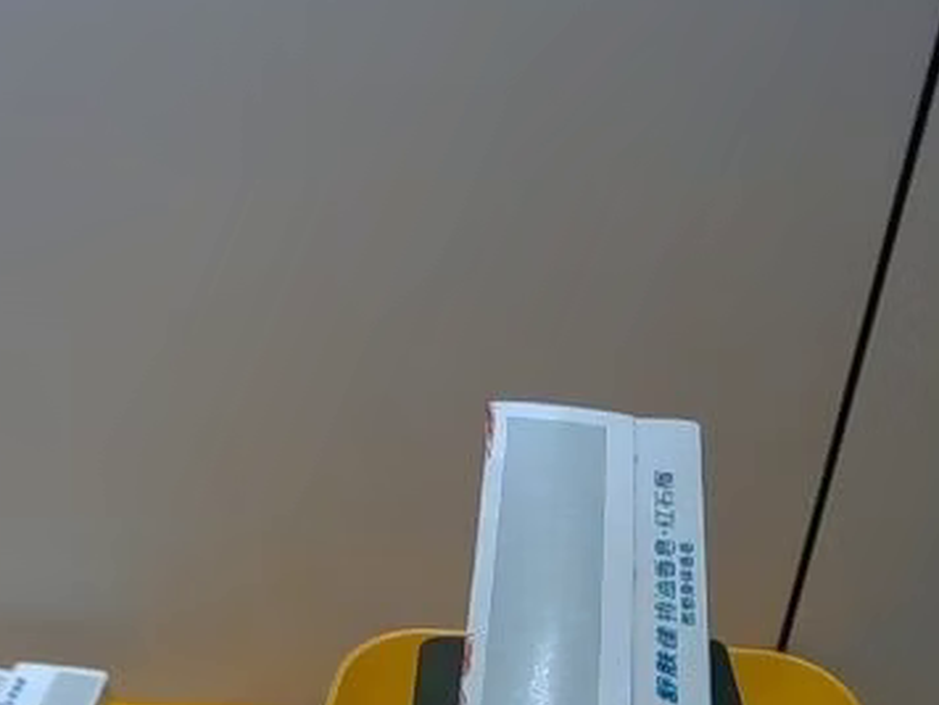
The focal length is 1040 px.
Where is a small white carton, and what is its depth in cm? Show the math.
Position in the image: (586, 685)
Opposite edges: (469, 651), (706, 642)
Size in pixels = sqrt((706 - 469)**2 + (651 - 642)**2) = 237 px
Physical size ~ 3.4 cm
Distance from the camera = focal length * physical size / size in pixels = 1040 * 3.4 / 237 = 14.9 cm
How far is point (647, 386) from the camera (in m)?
0.36
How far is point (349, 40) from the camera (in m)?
0.30
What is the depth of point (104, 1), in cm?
29.9
